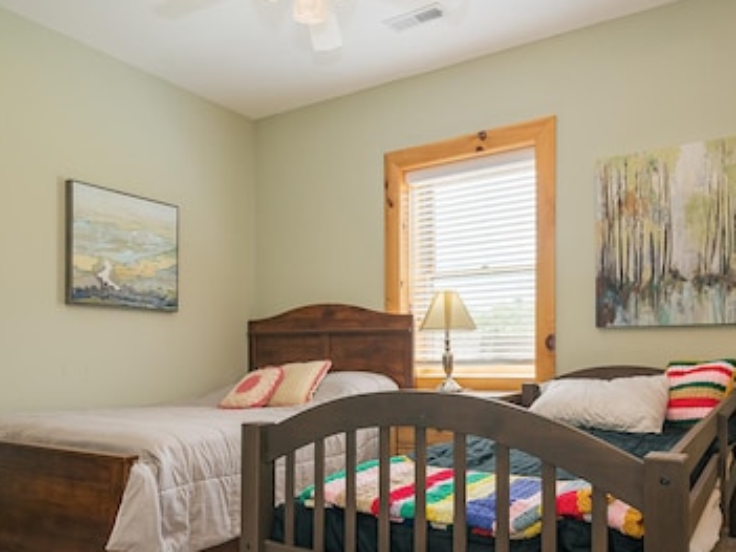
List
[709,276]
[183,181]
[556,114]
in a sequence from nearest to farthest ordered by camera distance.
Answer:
[709,276]
[556,114]
[183,181]

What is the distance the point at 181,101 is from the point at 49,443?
8.20 ft

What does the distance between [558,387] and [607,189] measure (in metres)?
1.09

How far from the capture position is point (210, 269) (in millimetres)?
4430

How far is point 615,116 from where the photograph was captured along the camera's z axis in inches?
130

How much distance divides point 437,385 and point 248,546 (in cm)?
223

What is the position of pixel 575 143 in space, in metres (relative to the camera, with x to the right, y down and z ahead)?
(1.11, -0.69, 3.42)

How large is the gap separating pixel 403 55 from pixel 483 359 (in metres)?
1.80

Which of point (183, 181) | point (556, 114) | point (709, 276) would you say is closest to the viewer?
point (709, 276)

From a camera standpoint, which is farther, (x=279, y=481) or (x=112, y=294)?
(x=112, y=294)

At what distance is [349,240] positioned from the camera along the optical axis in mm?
4263

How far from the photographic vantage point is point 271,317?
4573mm

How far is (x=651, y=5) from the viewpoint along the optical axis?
3.23 metres

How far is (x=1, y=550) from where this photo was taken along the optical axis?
8.81 feet

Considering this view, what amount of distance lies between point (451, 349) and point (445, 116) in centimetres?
138

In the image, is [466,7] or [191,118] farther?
[191,118]

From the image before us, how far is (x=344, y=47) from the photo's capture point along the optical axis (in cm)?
374

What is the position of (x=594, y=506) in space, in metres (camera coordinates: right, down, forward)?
(0.45, 0.46, 1.20)

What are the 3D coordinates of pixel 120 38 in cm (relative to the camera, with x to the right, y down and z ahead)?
(-131, -125, 376)

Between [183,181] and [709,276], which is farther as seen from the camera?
[183,181]

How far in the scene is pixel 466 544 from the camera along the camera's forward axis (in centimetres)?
137

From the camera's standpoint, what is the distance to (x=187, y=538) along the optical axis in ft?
7.85

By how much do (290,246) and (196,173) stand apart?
759mm
